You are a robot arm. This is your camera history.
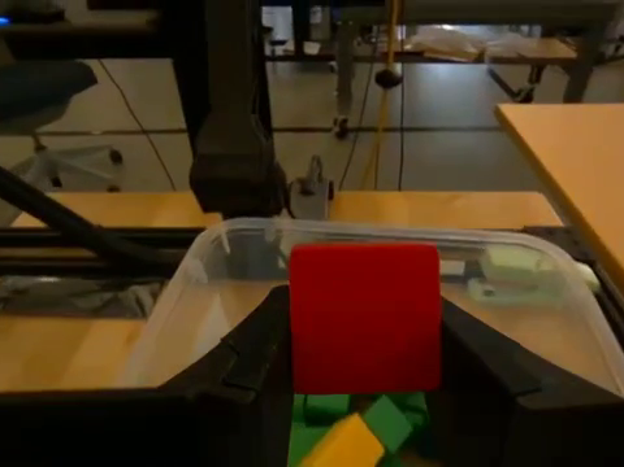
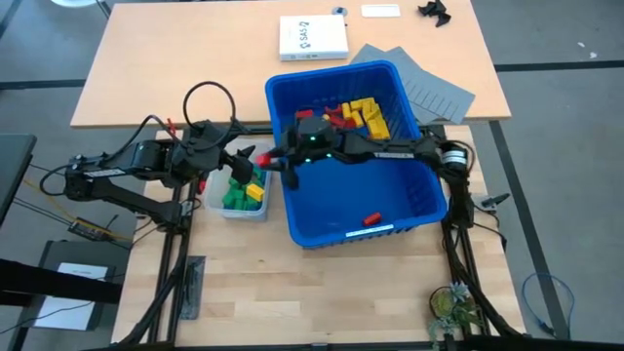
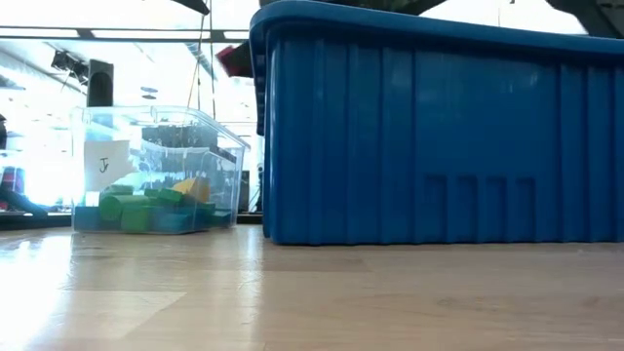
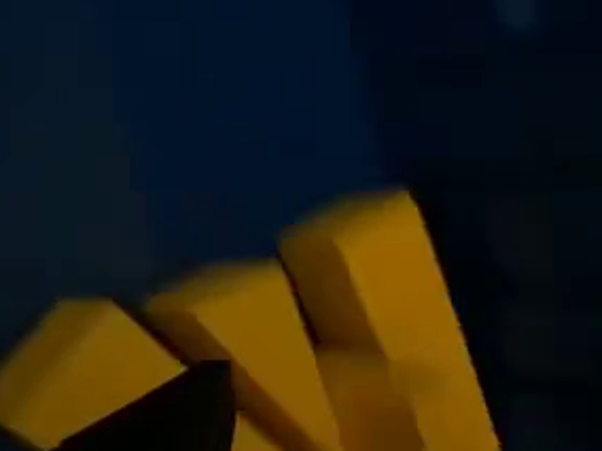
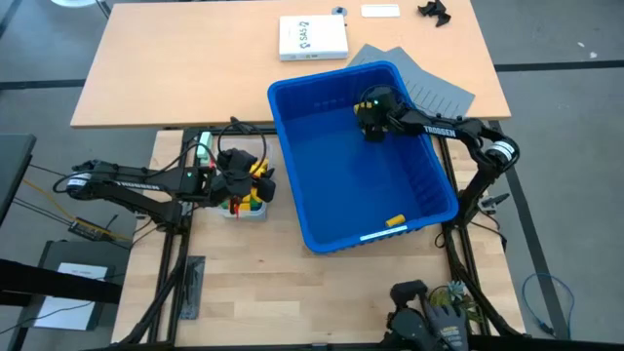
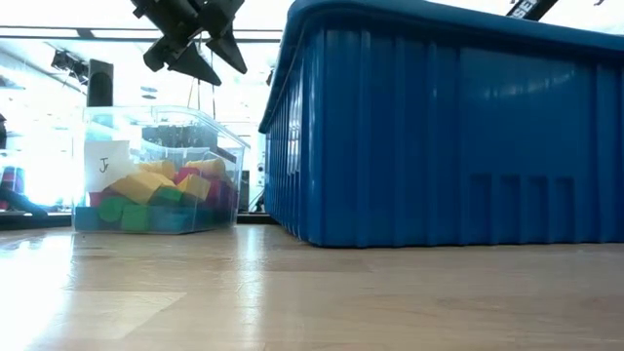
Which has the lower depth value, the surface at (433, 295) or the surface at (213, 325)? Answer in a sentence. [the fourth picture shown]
The surface at (213, 325) is nearer.

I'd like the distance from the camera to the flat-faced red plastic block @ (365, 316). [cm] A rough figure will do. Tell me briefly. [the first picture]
Maybe 8 cm.

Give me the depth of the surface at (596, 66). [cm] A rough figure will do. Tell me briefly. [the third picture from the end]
Close to 17 cm.

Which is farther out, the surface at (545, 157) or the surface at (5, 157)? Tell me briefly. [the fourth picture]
Farther: the surface at (545, 157)

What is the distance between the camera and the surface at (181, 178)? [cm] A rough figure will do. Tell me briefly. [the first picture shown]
Somewhere near 217 cm.

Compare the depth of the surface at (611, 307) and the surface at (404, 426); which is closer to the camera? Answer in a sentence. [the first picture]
The surface at (404, 426) is nearer the lens.

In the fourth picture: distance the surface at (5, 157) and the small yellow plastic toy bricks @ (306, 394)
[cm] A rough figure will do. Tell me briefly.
Roughly 8 cm.

